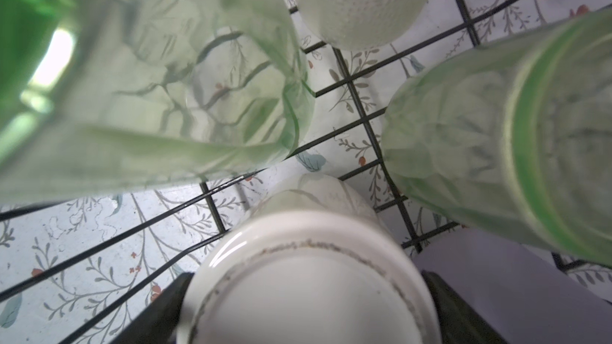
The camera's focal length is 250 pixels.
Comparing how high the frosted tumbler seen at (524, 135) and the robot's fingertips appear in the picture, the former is higher.
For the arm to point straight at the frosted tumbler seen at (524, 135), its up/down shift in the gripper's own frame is 60 millimeters up.
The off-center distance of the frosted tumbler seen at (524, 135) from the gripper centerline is 59 millimeters right.
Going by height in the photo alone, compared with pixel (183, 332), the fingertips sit higher.
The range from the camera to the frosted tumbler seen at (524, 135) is 67 millimeters.
